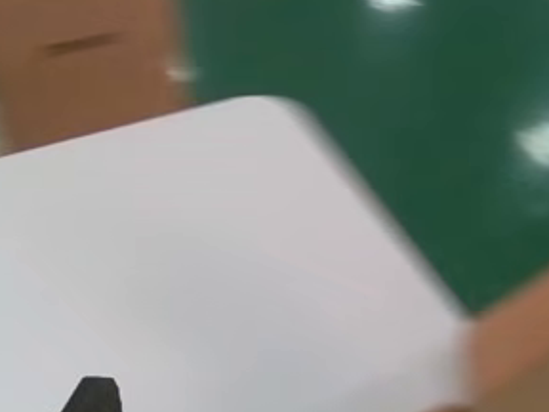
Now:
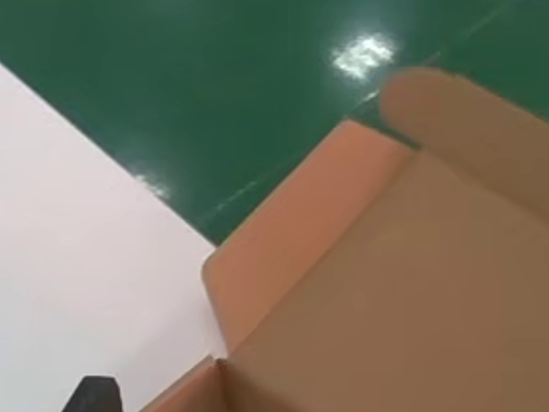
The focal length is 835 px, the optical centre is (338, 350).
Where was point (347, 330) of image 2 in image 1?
out of view
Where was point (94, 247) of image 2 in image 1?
[351, 286]
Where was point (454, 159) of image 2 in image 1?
out of view
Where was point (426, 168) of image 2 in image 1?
out of view
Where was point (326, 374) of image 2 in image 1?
out of view
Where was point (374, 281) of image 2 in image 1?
out of view
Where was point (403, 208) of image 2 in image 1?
out of view
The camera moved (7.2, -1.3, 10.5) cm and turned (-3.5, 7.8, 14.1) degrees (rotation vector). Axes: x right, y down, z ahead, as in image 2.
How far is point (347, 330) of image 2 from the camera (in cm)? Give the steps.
Match in image 1: out of view, so can't triangulate
Estimated depth ≈ 43.8 cm
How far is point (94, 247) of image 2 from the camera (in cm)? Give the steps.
Match in image 1: (351, 286)
Lens distortion: small
Without the rotation = (351, 286) rotated by (3.5, -7.8, -14.1) degrees = (215, 247)
Parallax in x = 215 − 94 = 121 px
Pixels from centre = 215 − 338 = -123 px
Depth = (focal length × move right − pixels from centre × move ahead) / parallax = (835 × 7.2 − (-123) × 10.5) / 121 = (6012 − (-1291.5)) / 121 = 7303.5 / 121 = 60.4 cm
